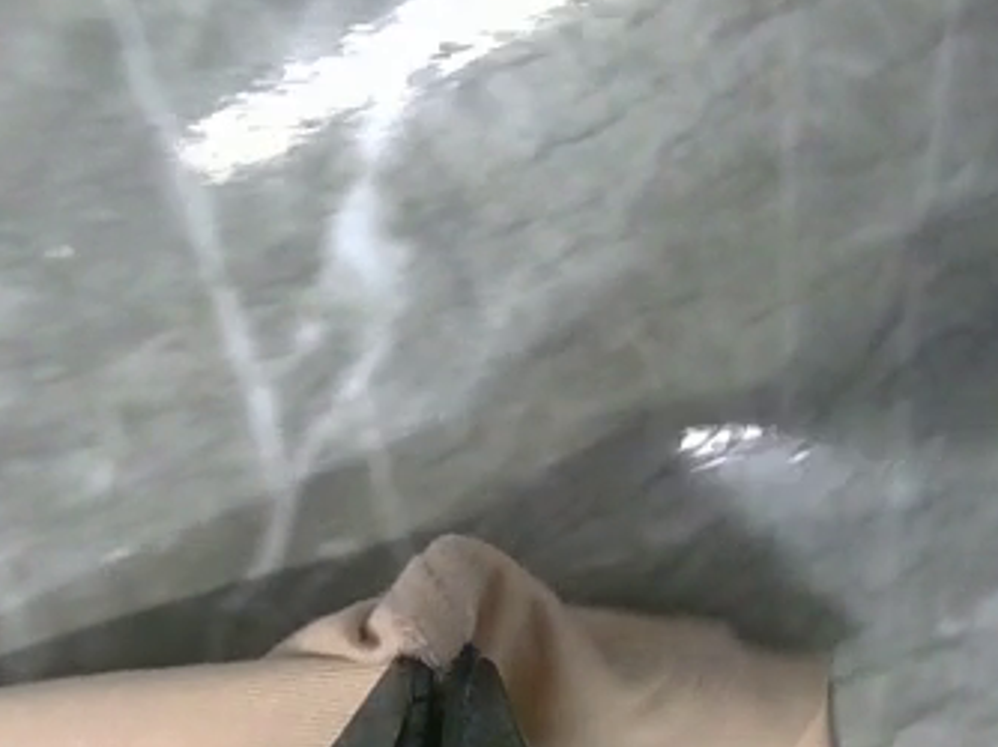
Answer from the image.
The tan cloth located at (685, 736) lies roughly 2.2 in from the fingertips.
